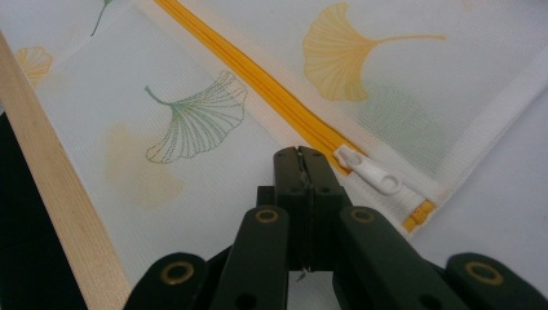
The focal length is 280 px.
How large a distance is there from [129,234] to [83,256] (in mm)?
47

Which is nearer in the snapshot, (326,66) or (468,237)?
(468,237)

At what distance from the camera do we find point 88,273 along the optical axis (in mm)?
138

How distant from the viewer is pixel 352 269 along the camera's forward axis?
62mm

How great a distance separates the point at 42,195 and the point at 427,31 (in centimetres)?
22.4

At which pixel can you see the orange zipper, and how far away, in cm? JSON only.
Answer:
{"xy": [272, 97], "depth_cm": 12.9}

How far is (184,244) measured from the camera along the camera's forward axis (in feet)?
0.36

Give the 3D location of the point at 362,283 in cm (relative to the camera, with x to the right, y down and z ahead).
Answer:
(1.8, 2.6, 5.6)

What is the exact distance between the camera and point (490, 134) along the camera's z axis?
10.5cm

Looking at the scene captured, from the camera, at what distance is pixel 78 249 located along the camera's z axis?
14.4 cm

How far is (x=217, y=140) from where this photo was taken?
126 millimetres

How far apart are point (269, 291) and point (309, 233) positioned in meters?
0.03

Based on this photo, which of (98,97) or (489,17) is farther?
(98,97)

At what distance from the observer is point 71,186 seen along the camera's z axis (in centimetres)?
16.1

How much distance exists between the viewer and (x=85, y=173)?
0.14 meters

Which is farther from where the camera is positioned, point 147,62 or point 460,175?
point 147,62

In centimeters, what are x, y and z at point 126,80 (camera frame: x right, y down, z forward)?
(-8.1, -4.0, 15.3)

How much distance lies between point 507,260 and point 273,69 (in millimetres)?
116
